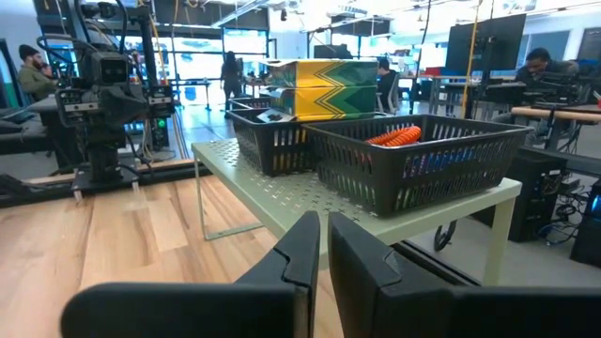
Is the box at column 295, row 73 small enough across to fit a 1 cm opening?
no
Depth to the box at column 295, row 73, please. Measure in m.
0.288 m
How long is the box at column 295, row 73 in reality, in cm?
11.1 cm
